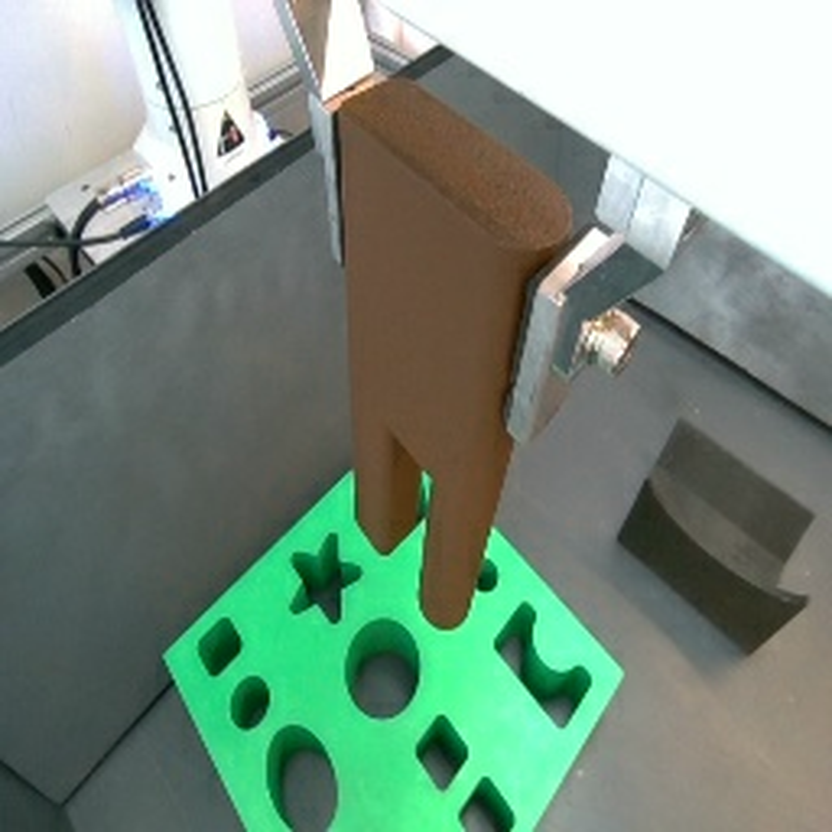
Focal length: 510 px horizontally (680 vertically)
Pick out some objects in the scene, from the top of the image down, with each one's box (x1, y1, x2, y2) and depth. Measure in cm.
dark gray curved block: [618, 422, 812, 653], 45.3 cm
green shape sorting board: [166, 474, 624, 832], 34.2 cm

